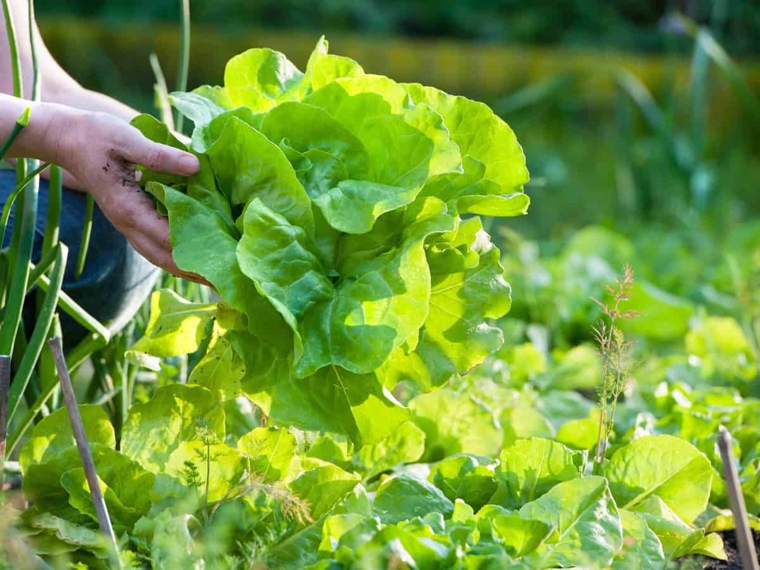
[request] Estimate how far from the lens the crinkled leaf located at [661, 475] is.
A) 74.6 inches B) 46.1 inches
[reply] B)
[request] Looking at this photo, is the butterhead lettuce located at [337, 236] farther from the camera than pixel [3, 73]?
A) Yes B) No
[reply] B)
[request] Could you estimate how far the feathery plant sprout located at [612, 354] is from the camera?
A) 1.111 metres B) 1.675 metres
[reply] A)
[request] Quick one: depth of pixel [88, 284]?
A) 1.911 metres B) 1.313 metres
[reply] B)
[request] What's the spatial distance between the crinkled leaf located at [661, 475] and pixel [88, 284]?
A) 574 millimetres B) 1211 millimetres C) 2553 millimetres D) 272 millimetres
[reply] A)
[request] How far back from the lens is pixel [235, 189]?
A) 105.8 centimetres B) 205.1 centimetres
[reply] A)
